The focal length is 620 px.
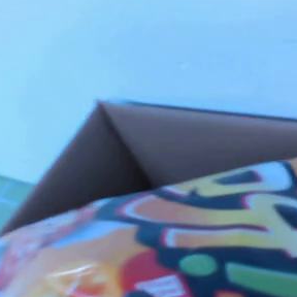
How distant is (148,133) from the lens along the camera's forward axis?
37.3 cm

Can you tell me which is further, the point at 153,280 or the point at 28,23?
the point at 28,23

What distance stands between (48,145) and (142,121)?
150mm

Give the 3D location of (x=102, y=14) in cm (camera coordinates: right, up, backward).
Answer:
(-2.5, 7.2, -33.6)

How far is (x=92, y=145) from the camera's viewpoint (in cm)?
37.5

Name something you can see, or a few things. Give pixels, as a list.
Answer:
- orange bag (248,257)

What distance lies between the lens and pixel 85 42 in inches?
14.29

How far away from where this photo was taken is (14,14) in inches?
14.96

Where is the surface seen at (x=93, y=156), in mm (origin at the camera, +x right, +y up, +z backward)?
(-33, -5, -376)

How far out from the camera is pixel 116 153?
39.0 cm

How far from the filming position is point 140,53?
0.344 meters

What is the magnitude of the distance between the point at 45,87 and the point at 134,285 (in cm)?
28.6

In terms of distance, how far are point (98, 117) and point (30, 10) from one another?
0.075 meters

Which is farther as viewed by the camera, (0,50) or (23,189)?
(23,189)

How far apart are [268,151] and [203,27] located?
71 millimetres

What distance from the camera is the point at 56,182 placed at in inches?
14.00

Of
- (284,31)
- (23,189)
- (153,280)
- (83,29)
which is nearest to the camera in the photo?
(153,280)

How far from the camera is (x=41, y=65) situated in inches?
16.10
